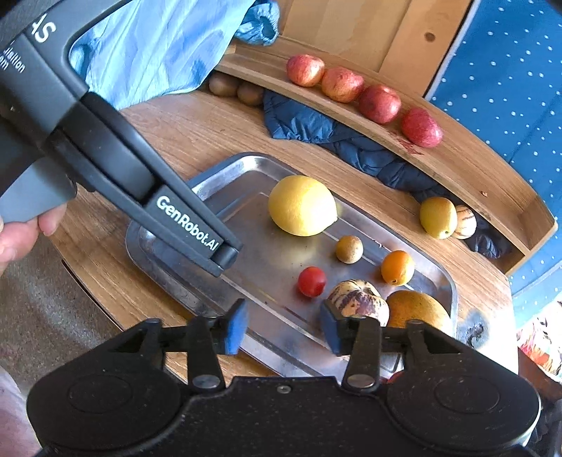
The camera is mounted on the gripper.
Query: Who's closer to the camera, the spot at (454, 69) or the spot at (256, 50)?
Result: The spot at (454, 69)
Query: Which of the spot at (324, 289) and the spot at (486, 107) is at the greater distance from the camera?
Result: The spot at (486, 107)
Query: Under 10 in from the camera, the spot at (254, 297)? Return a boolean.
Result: True
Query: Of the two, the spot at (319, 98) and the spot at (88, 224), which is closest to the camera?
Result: The spot at (88, 224)
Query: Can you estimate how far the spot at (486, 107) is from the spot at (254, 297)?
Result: 18.0 in
